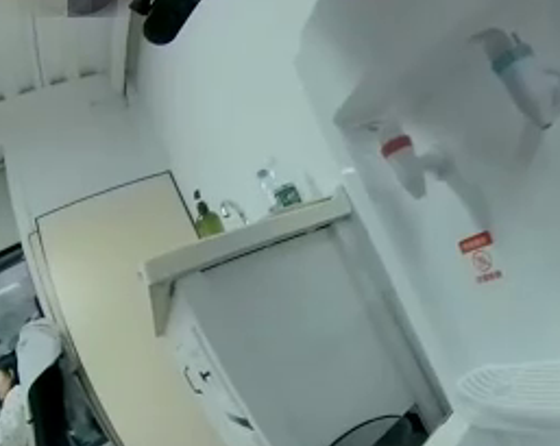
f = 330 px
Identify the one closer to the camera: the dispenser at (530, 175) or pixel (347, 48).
dispenser at (530, 175)

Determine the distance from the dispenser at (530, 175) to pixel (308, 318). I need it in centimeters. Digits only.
61

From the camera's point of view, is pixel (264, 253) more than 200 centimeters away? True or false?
False

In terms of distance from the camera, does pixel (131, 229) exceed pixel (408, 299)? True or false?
True

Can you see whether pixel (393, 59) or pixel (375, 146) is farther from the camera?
pixel (375, 146)

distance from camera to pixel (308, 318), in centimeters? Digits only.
73

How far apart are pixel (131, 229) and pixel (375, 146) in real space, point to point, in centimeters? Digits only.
190

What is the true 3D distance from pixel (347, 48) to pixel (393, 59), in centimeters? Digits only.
5

